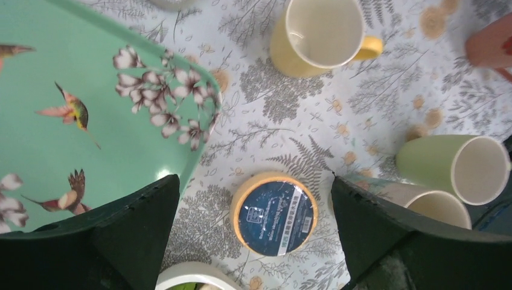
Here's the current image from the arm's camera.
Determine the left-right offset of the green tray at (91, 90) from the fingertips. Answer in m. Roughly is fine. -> left by 0.19 meters
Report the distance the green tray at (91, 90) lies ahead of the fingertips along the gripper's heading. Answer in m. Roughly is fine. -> roughly 0.16 meters
